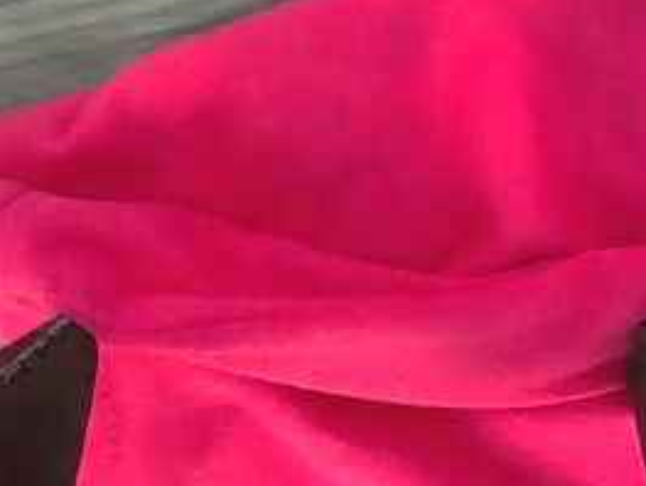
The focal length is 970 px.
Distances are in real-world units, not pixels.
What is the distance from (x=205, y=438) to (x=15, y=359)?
56 millimetres

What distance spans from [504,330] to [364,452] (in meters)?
0.04

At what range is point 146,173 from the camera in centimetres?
15.9

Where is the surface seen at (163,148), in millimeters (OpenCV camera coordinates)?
(-25, -15, 156)

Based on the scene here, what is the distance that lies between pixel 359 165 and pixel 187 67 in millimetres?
31

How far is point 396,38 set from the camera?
0.14 m

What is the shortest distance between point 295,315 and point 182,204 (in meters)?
0.03

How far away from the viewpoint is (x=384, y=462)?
0.16 meters

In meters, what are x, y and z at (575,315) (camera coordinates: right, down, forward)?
(0.037, 0.010, 0.138)

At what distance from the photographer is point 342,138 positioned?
0.487 ft

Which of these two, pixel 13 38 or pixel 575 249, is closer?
pixel 575 249

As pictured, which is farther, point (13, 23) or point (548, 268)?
point (13, 23)

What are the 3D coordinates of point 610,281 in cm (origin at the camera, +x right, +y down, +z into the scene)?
(4.1, 0.5, 13.6)

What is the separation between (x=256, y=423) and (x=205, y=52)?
0.211 ft

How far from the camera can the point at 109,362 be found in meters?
0.17

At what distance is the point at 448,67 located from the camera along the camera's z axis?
5.46 inches

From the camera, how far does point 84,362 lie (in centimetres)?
14.6

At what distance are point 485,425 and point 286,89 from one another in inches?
2.48

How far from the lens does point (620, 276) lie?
13.6 cm

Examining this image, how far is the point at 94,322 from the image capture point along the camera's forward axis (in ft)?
0.51
